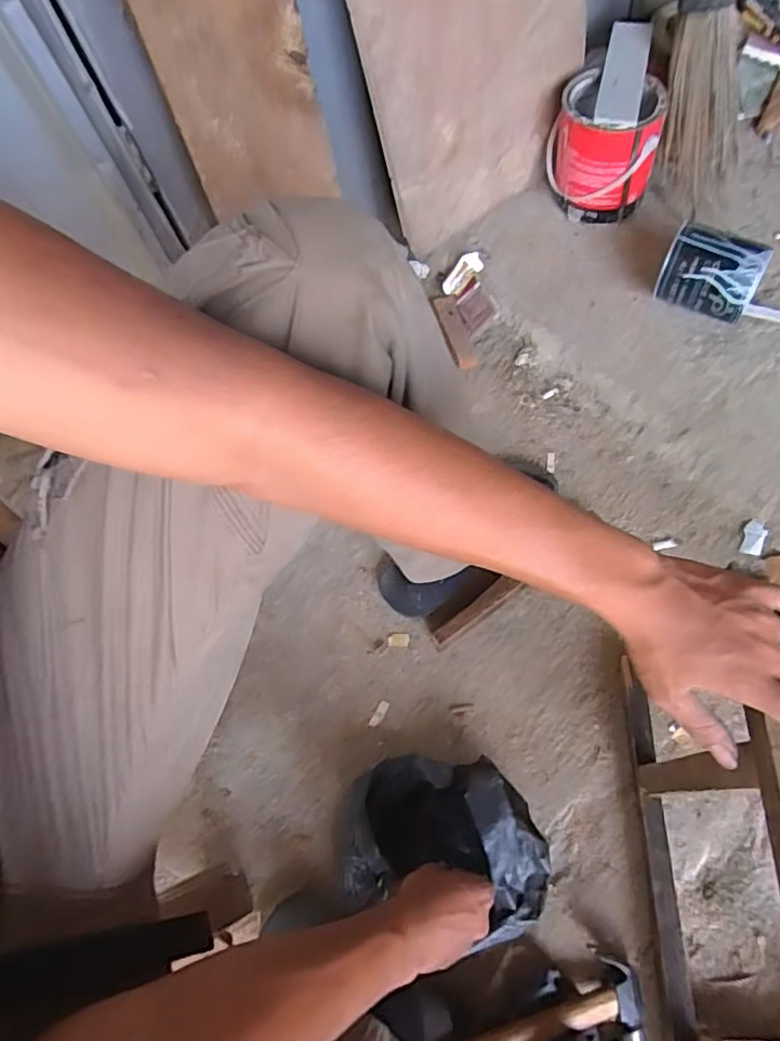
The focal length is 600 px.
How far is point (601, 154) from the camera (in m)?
0.871
